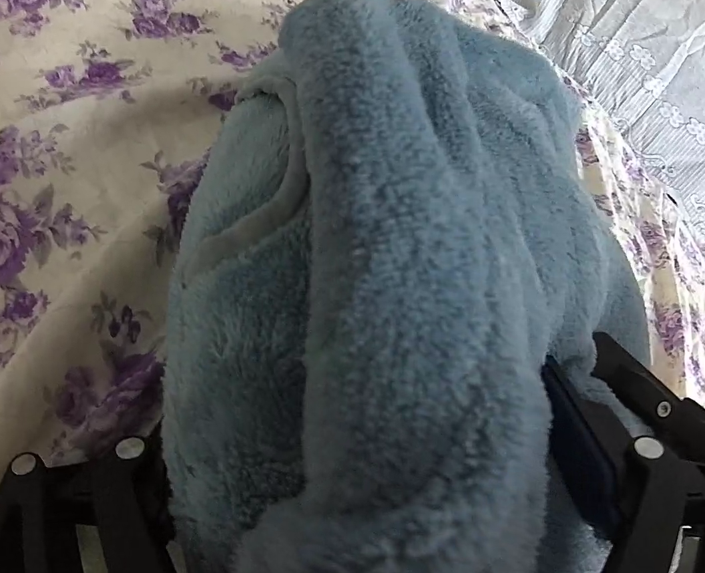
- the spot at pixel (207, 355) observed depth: 68 millimetres
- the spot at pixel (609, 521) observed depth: 58 millimetres
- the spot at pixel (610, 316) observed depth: 131 millimetres
